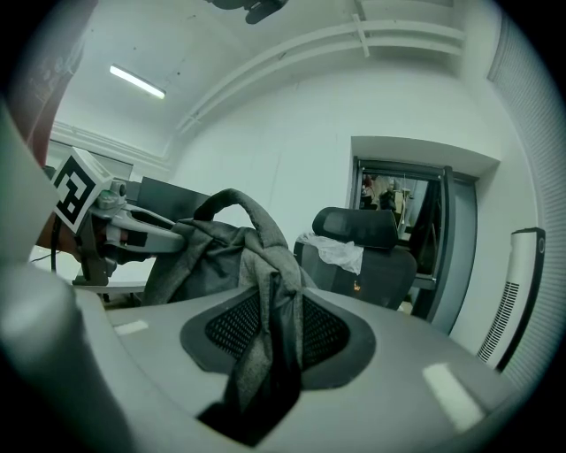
| the spot at (x=199, y=119) distance from lens | 2.321 meters |
| camera-to-spot at (x=305, y=149) distance | 1.021 meters |
| camera-to-spot at (x=309, y=149) distance | 1.002 meters |
| the spot at (x=301, y=123) camera distance | 1.093 meters |
| distance camera to the spot at (x=317, y=125) | 0.997 meters |
| the spot at (x=224, y=174) → the spot at (x=309, y=149) length | 1.143 meters |
| est. distance the spot at (x=317, y=125) to the spot at (x=305, y=149) | 0.278 meters |
| nearer item, the spot at (x=387, y=234) vs the spot at (x=224, y=174) | the spot at (x=387, y=234) |
